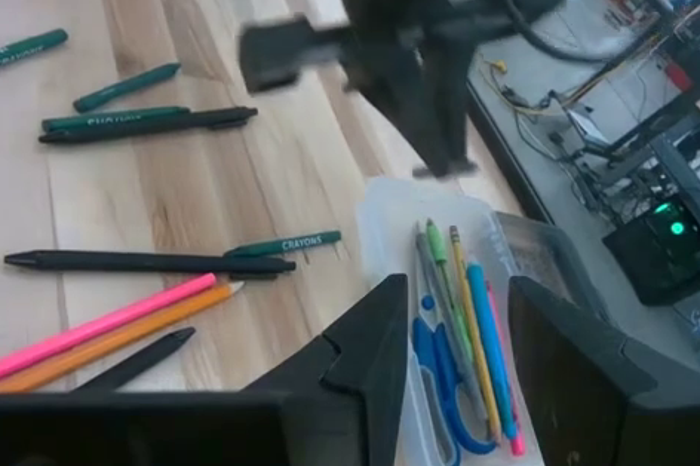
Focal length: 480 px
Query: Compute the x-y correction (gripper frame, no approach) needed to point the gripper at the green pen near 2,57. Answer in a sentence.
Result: The alignment correction needed for the green pen near 2,57 in the end effector's frame is 0.242 m to the left and 0.043 m up.
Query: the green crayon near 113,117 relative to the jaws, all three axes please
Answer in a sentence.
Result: Relative to the gripper's fingertips, the green crayon near 113,117 is positioned 0.191 m to the left, 0.008 m up and 0.192 m forward.
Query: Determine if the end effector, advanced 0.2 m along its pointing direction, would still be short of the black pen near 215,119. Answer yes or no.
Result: Yes.
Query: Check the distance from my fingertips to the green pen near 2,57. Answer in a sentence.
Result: The distance from the fingertips to the green pen near 2,57 is 0.307 m.
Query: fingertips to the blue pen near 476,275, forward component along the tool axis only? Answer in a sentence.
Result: For the fingertips to be even with the blue pen near 476,275, the arm must advance 0.254 m.
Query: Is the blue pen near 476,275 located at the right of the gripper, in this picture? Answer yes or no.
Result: Yes.
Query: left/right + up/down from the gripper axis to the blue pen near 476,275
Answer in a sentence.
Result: To center the blue pen near 476,275 on the tool axis, the gripper moves 0.041 m to the right and 0.131 m down.
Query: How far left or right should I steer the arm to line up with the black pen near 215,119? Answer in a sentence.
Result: Measured left/right from the fingertips, the black pen near 215,119 sits 0.150 m to the left.
